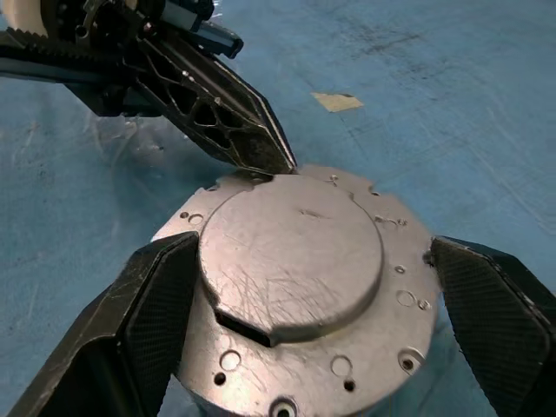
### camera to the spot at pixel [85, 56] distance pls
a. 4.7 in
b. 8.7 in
a

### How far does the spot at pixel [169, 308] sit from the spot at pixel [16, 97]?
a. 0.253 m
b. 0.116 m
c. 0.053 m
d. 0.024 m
a

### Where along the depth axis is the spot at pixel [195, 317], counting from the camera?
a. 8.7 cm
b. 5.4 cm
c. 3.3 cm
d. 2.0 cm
a

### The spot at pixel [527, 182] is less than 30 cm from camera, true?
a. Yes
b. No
a

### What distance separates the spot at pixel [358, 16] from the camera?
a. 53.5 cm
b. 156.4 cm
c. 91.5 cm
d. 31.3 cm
d

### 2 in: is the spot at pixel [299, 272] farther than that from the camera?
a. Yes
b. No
a

